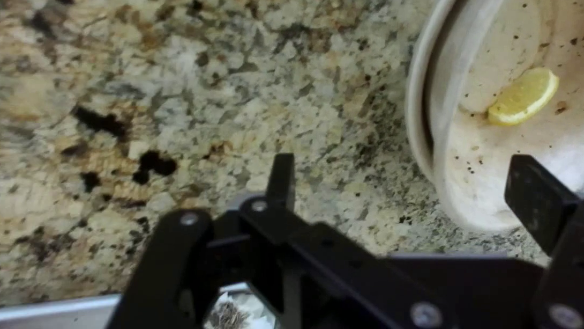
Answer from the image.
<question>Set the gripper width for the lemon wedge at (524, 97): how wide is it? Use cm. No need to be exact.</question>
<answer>Something like 3 centimeters.</answer>
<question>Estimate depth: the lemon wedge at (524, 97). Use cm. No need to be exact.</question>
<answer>Roughly 28 centimeters from the viewpoint.</answer>
